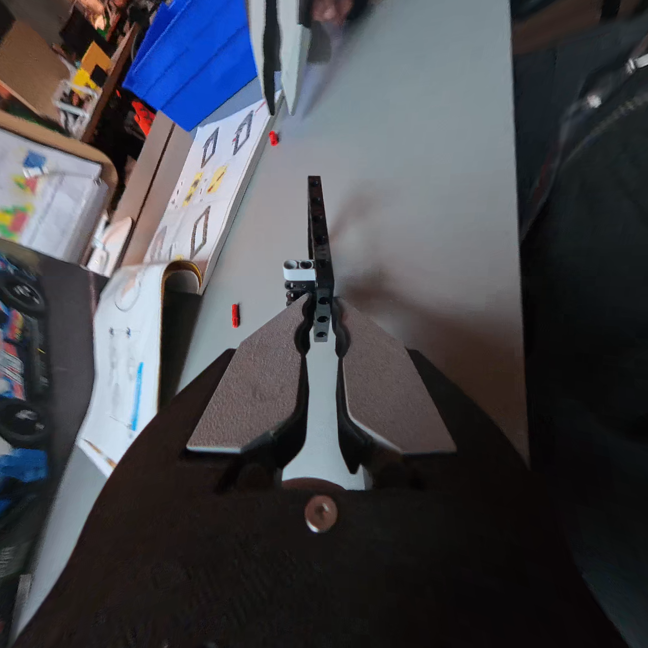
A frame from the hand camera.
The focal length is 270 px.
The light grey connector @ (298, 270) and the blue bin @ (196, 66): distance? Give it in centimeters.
46.1
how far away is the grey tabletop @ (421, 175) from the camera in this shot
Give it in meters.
0.186
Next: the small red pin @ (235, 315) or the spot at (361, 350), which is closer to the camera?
spot at (361, 350)
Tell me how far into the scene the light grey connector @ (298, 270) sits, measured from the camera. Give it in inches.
5.6
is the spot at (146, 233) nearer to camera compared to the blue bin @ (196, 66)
No
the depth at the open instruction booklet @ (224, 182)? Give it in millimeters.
336
